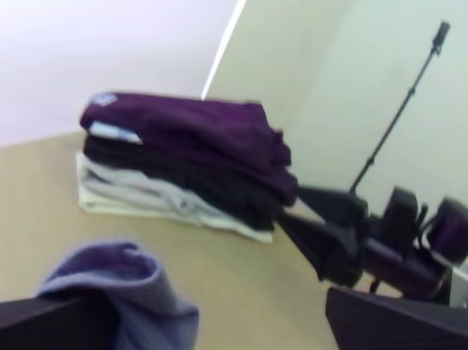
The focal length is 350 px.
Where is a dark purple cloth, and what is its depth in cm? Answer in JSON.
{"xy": [212, 133], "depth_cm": 48.5}
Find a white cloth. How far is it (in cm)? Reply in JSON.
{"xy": [154, 199], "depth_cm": 50.8}
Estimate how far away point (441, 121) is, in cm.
154.1
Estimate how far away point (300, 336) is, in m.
0.444
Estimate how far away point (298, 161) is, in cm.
205.4
